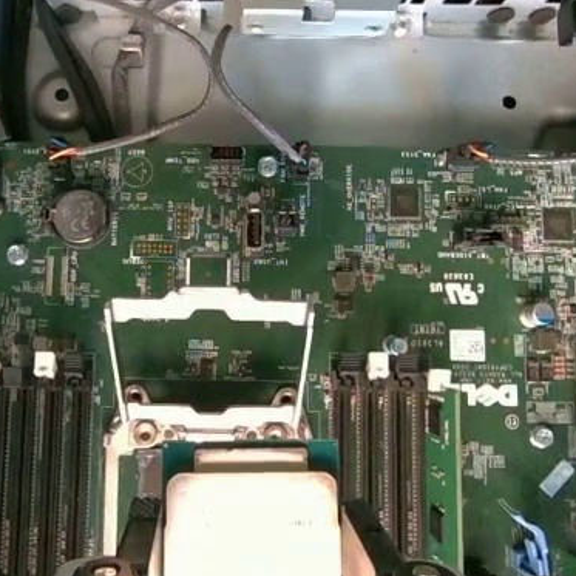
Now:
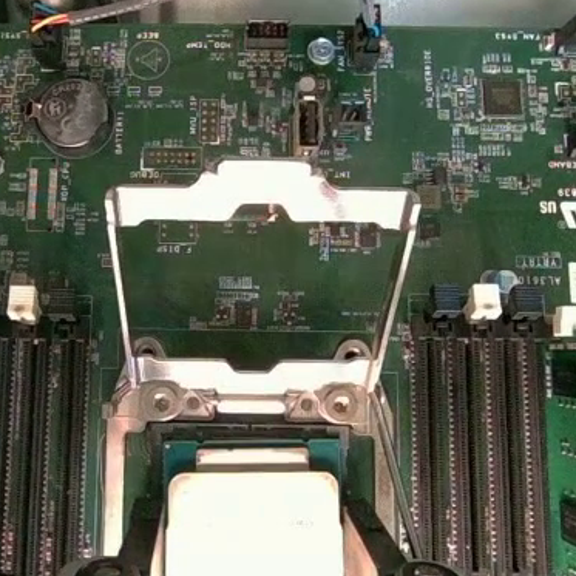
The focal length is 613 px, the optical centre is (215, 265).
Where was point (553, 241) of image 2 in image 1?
[439, 313]
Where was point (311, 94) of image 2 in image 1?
[256, 207]
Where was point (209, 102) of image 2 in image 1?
[182, 205]
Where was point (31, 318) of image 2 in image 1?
[51, 375]
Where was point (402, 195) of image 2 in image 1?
[304, 305]
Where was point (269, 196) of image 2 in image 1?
[216, 305]
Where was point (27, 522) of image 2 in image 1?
[47, 520]
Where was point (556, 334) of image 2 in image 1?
[429, 388]
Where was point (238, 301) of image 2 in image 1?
[203, 358]
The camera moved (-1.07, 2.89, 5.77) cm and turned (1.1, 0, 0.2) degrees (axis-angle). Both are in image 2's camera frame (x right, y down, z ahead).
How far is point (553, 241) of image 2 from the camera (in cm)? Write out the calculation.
Same point in image 1: (439, 313)
Lens distortion: small
With the camera's turn undone = (439, 313) rotated by (-1.1, 0, -0.2) degrees = (440, 324)
Disparity in x = 440 - 553 = -113 px
Pixels from centre = 440 - 215 = 225 px
Depth = (focal length * move right - pixels from centre * move ahead) / disparity = (613 * (-1.07) - 225 * 5.77) / (-113) = (-655.91 - 1298.25) / (-113) = -1954.16 / (-113) = 17.3 cm
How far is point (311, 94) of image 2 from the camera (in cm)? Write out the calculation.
Same point in image 1: (256, 207)
Lens distortion: small
With the camera's turn undone = (256, 207) rotated by (-1.1, 0, -0.2) degrees = (256, 219)
Disparity in y = 219 - 94 = 125 px
Pixels from centre = 219 - 265 = -46 px
Depth = (focal length * move down - pixels from centre * move ahead) / disparity = (613 * 2.89 - (-46) * 5.77) / 125 = (1771.57 - (-265.42)) / 125 = 2036.99 / 125 = 16.3 cm
